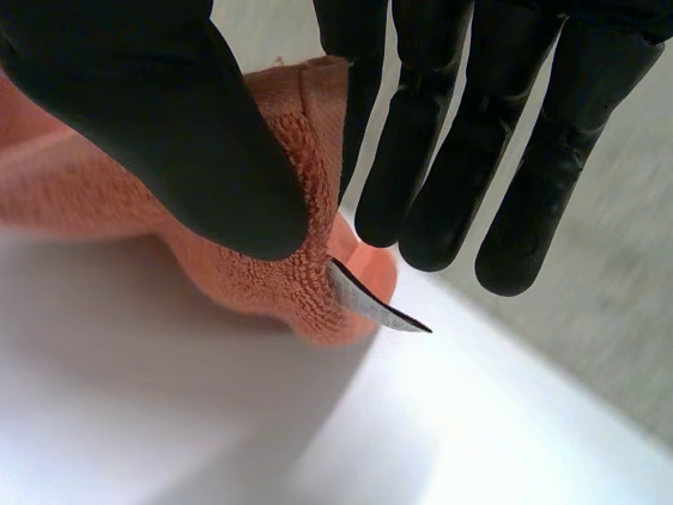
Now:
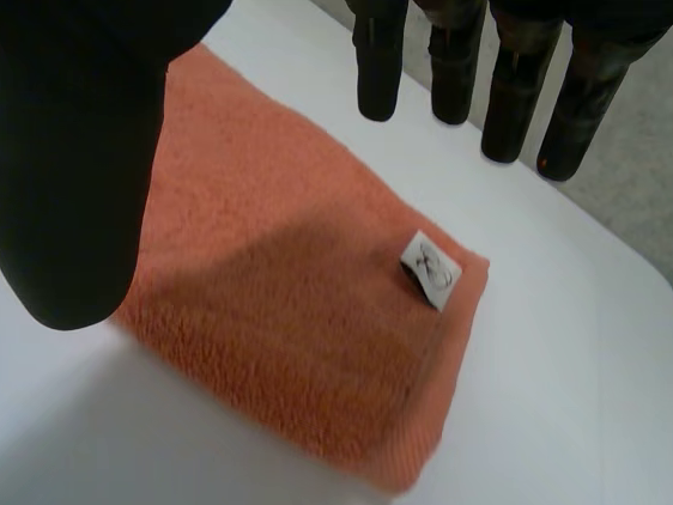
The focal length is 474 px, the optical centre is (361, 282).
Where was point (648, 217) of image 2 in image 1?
out of view
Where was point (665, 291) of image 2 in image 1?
out of view
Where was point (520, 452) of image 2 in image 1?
out of view
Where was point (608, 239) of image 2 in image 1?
[654, 450]
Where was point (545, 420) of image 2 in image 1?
out of view
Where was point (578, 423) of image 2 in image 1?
out of view
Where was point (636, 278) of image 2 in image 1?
out of view
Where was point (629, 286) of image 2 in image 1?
out of view
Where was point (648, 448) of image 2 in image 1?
out of view
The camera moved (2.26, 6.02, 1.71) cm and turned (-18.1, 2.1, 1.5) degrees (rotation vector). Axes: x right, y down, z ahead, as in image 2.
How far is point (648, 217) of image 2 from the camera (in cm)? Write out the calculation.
Same point in image 1: out of view, so can't triangulate
Depth by eye ≈ 58.6 cm
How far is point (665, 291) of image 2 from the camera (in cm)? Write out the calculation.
Same point in image 1: out of view, so can't triangulate
Depth by eye ≈ 55.4 cm
